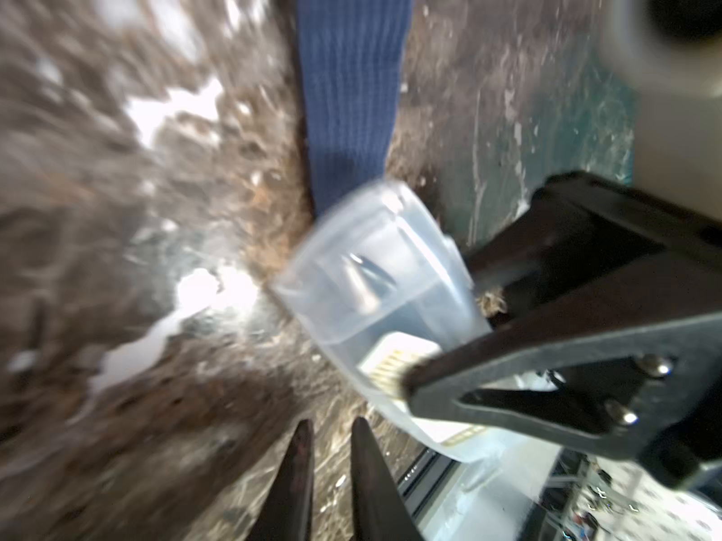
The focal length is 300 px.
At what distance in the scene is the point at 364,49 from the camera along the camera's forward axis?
77mm

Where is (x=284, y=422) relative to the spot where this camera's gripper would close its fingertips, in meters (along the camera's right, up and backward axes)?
(-0.016, 0.002, -0.002)

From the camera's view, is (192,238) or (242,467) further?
(242,467)

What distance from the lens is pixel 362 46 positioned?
0.076m

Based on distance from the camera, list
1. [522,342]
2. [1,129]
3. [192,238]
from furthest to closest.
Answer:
[522,342]
[192,238]
[1,129]

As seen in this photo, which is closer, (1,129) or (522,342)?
(1,129)

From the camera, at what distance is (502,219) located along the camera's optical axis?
0.192 meters

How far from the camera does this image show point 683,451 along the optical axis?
0.319 ft

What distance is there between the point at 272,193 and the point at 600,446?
0.124m

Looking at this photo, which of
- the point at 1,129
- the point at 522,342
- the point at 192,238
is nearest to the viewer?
the point at 1,129

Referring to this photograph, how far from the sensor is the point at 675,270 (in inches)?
3.46

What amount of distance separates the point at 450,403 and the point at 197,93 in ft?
0.331

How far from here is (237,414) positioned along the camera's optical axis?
8.4 cm

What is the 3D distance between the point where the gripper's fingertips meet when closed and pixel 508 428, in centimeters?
5.7

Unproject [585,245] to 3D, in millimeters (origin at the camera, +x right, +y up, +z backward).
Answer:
(79, 8, -116)

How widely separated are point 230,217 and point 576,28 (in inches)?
9.98

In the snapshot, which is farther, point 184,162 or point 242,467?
point 242,467

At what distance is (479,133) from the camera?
147 millimetres

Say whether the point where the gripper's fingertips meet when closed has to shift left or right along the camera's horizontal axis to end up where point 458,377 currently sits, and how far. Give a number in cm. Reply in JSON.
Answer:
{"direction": "right", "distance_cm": 3.6}

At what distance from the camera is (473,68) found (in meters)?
0.130

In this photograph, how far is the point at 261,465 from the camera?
9.5cm

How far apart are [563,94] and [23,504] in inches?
11.86

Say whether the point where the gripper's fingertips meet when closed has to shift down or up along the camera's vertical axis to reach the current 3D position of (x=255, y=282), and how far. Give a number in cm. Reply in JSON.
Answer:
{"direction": "up", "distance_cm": 4.5}

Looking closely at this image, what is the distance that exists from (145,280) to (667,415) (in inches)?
5.58

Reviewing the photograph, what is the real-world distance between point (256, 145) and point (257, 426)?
0.247 feet

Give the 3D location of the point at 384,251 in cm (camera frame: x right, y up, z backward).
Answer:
(0.5, 0.4, -7.7)

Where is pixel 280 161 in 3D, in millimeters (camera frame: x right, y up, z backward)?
(-21, 26, -75)
